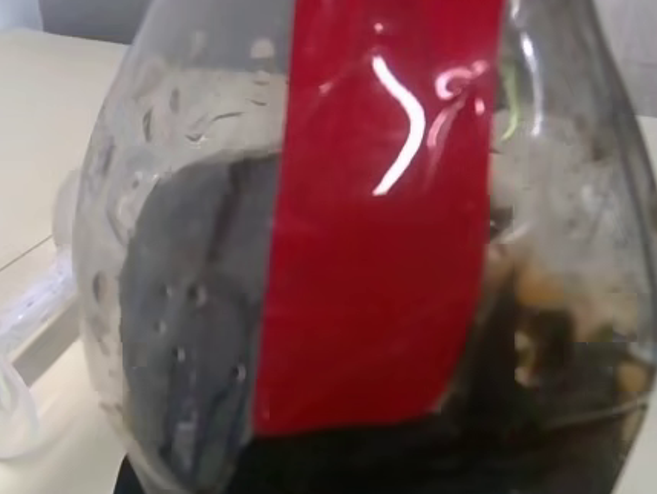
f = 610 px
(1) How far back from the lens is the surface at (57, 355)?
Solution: The camera sees the surface at (57, 355) at a depth of 25.4 centimeters.
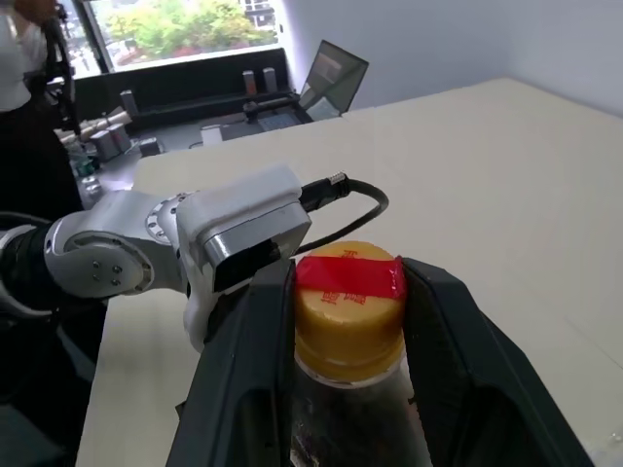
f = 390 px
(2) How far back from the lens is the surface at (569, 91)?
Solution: The camera sees the surface at (569, 91) at a depth of 69.9 centimeters.
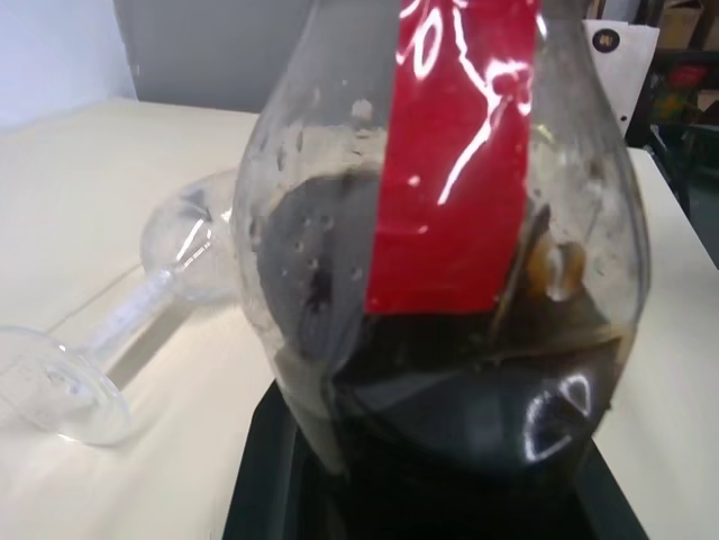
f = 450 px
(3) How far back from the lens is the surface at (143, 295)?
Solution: The camera sees the surface at (143, 295) at a depth of 23.1 centimeters.
